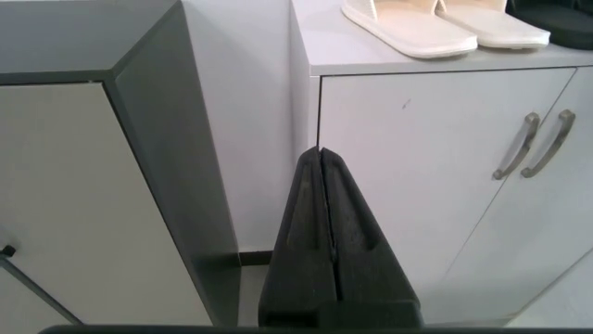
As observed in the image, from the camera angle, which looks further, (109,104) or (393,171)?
(393,171)

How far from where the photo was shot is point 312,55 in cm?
26.1

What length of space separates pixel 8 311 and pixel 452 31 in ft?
2.377

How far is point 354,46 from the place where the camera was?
0.273m

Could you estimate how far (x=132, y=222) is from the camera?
361mm

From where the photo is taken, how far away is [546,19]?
0.918 feet

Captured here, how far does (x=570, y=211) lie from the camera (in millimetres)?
409

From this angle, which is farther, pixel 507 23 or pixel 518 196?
pixel 518 196

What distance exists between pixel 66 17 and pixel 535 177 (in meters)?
0.583

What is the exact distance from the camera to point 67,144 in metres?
0.281

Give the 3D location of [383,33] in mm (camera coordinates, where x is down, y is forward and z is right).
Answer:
(-127, 275, 80)

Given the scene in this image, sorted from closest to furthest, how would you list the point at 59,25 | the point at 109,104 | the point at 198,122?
the point at 109,104
the point at 59,25
the point at 198,122

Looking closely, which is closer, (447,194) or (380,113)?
(380,113)

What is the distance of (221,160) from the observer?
24.54 inches

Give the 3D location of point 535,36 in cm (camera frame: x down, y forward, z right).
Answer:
(-11.4, 25.1, 20.1)

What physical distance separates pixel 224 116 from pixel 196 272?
271 mm

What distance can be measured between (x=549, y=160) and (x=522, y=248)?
211 mm

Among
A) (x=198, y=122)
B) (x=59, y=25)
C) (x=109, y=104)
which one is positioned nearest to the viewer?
(x=109, y=104)

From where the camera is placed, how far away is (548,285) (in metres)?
0.555

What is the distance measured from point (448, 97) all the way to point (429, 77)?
0.105 ft

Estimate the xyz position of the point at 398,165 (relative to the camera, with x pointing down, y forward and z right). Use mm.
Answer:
(-7, 325, 110)

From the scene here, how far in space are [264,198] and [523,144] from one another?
1.676ft

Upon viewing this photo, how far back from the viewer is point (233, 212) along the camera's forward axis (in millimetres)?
740
